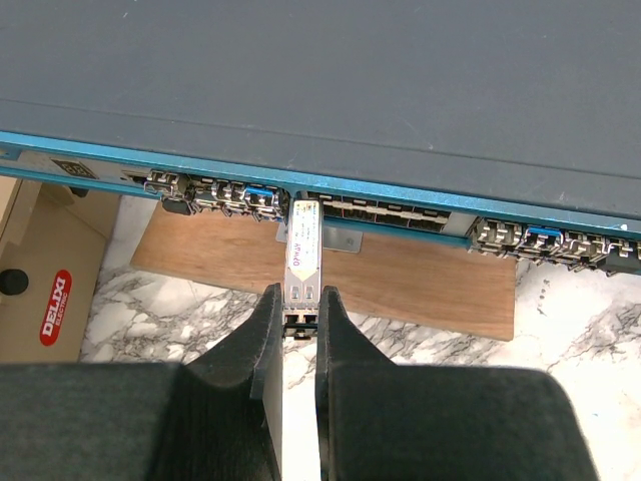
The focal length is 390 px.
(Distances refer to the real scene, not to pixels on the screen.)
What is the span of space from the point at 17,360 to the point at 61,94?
288mm

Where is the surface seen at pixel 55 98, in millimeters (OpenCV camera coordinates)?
(-117, -64, 169)

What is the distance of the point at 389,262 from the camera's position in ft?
1.445

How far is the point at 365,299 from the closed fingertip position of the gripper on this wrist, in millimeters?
284

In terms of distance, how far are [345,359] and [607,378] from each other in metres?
0.420

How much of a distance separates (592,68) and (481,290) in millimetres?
294

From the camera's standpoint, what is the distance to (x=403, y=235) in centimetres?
17.8

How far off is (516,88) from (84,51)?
0.189 metres

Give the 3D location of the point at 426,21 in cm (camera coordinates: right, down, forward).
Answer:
(4.5, -9.8, 17.0)

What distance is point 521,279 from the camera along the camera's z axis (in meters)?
0.430

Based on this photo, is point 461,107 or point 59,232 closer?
point 461,107

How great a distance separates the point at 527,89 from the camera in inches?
6.04

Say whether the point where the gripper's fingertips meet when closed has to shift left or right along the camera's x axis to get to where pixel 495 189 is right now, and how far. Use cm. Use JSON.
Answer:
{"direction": "right", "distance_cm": 6.8}

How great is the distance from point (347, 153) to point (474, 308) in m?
0.317

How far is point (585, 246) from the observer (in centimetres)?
14.1

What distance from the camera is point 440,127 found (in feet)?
0.492

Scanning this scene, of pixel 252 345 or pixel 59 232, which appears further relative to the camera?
pixel 59 232

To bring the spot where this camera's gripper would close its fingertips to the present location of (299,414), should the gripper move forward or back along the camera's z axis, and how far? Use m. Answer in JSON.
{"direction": "back", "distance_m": 0.100}

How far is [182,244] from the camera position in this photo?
18.82 inches

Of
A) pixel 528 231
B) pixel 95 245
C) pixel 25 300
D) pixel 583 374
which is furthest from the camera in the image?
pixel 95 245

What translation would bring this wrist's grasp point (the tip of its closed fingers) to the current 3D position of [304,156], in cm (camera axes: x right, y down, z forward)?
(0.0, -5.3, 0.0)

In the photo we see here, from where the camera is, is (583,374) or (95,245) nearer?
(583,374)

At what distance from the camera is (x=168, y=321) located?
45.2cm

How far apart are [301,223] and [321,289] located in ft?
0.092

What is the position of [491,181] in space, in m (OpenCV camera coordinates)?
(0.060, -0.023, 0.140)

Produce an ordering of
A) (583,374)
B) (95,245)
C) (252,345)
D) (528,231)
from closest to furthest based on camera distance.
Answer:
1. (252,345)
2. (528,231)
3. (583,374)
4. (95,245)

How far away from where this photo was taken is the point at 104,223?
1.601 ft
